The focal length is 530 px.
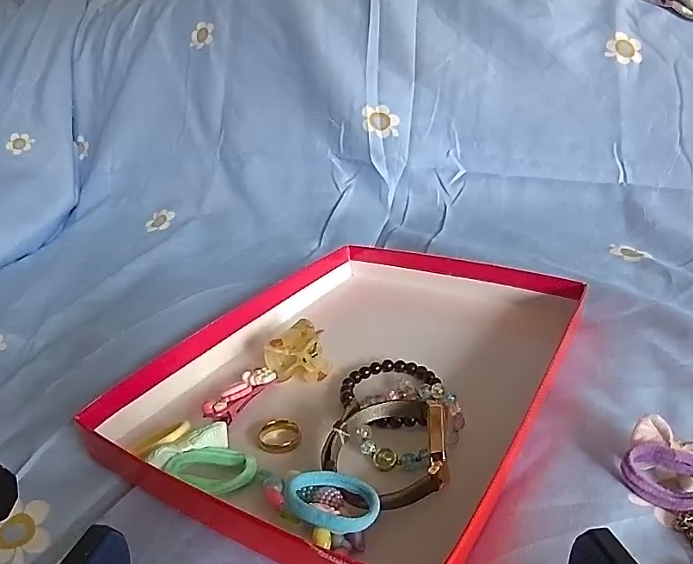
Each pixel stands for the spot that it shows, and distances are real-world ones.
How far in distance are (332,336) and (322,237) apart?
242 millimetres

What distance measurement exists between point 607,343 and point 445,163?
1.093 ft

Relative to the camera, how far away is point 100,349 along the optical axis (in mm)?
370

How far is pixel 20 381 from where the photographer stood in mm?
355

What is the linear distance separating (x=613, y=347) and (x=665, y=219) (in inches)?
9.64

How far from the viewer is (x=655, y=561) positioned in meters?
0.164

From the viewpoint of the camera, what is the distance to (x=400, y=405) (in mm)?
256

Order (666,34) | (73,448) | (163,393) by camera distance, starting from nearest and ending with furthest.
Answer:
1. (73,448)
2. (163,393)
3. (666,34)

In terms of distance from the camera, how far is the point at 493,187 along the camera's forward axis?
581 millimetres

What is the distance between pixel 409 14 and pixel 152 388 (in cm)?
56.9

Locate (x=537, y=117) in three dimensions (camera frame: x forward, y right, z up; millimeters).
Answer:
(584, 224, 203)

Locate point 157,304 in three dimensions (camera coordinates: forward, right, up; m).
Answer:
(0.464, -0.172, -0.017)

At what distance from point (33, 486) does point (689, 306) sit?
47.2cm

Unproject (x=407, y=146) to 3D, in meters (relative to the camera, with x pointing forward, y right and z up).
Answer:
(0.616, 0.071, 0.162)

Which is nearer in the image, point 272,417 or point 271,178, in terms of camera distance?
point 272,417

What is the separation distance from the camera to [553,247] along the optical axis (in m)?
0.480

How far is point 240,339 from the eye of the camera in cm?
36.5

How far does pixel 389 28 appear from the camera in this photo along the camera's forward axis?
2.089 ft

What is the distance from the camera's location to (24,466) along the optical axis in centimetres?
25.4

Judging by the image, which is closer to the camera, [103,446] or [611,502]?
[611,502]

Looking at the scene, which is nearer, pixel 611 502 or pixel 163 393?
pixel 611 502

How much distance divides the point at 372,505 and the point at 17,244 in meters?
0.749

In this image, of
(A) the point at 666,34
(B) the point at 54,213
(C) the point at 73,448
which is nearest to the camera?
(C) the point at 73,448
